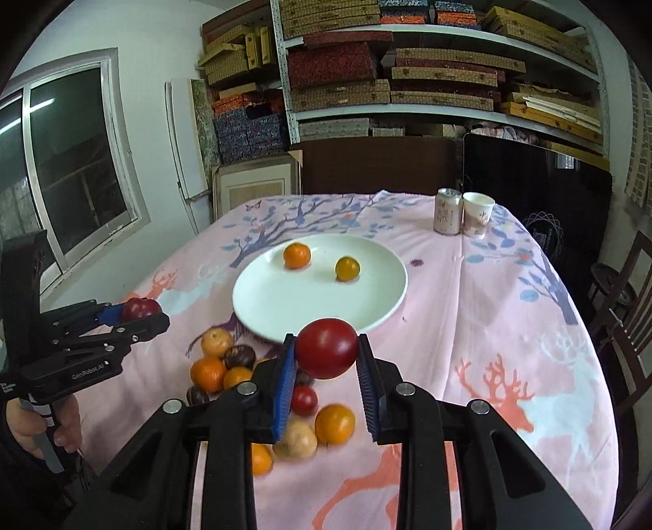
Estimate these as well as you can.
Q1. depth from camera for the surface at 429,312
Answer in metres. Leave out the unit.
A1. 0.32

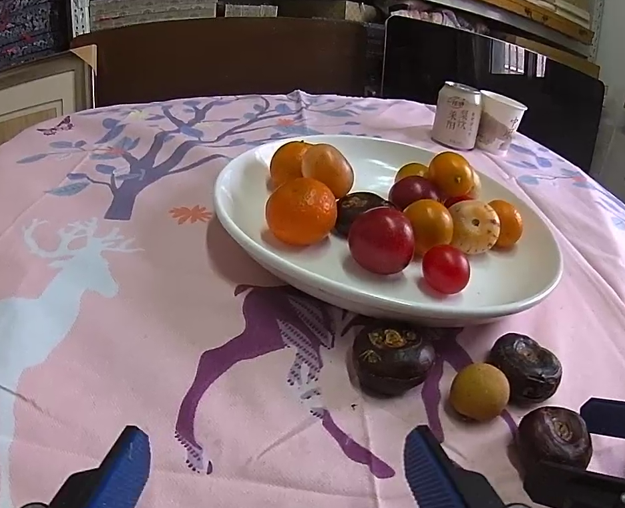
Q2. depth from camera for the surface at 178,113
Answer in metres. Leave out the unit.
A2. 0.56

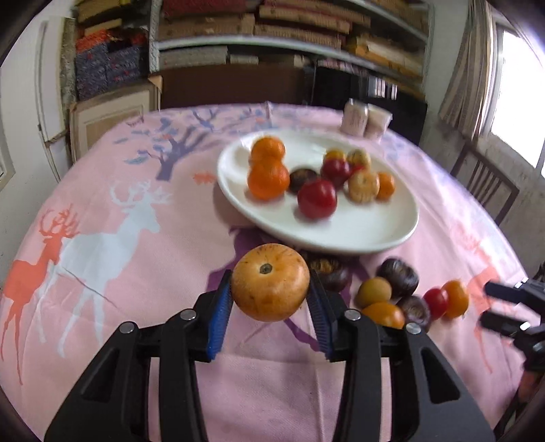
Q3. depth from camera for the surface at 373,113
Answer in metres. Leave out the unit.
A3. 0.43

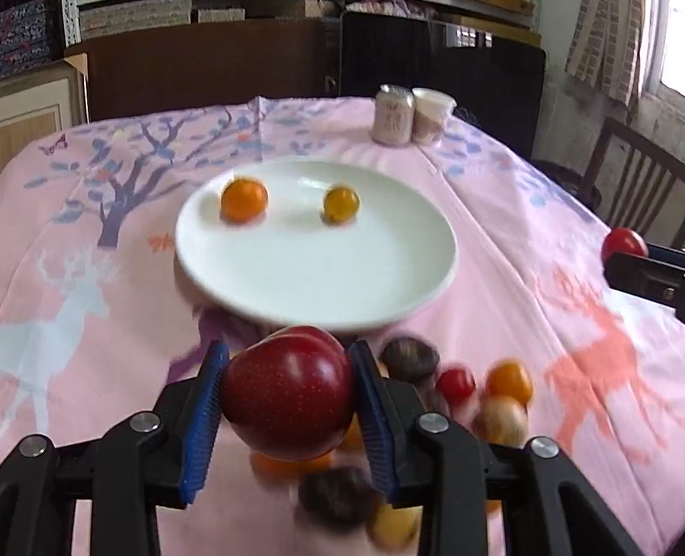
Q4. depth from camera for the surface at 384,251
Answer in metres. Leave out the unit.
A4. 0.36

